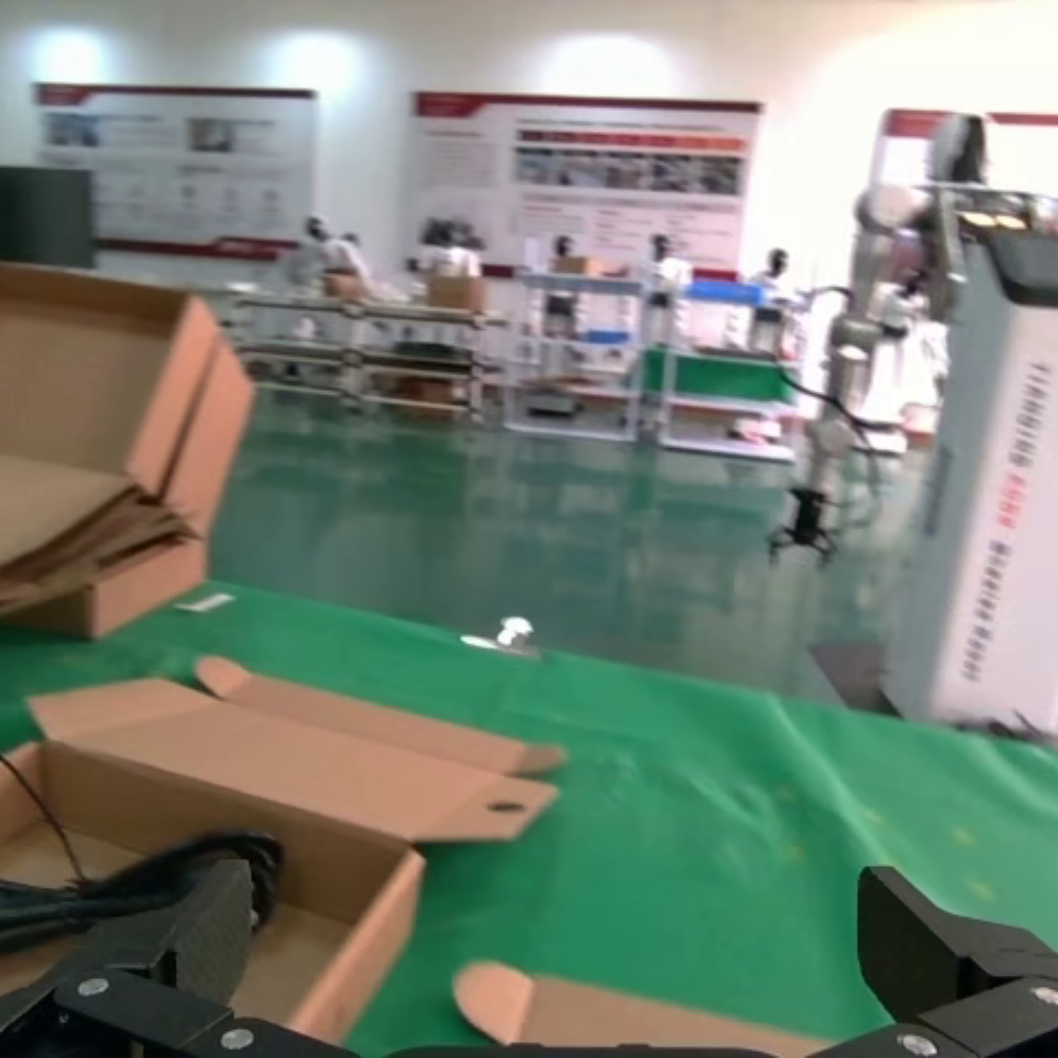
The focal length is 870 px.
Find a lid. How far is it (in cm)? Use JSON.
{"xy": [342, 776], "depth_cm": 53.7}
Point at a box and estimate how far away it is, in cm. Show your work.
Pixel: (446, 292)
Endpoints: (427, 292), (485, 295)
Size in pixels = sqrt((485 - 427)^2 + (295 - 292)^2) = 58 px
Physical size ≈ 38.3 cm
Depth = focal length * physical size / size in pixels = 870 * 38.3 / 58 = 574.5 cm
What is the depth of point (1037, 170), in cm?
519.0
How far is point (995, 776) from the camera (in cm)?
66.0
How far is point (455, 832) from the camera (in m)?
0.457
